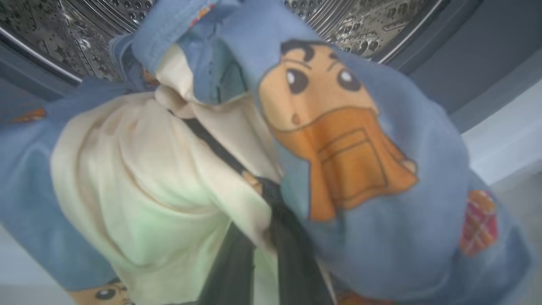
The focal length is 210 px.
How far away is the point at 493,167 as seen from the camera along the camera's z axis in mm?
141
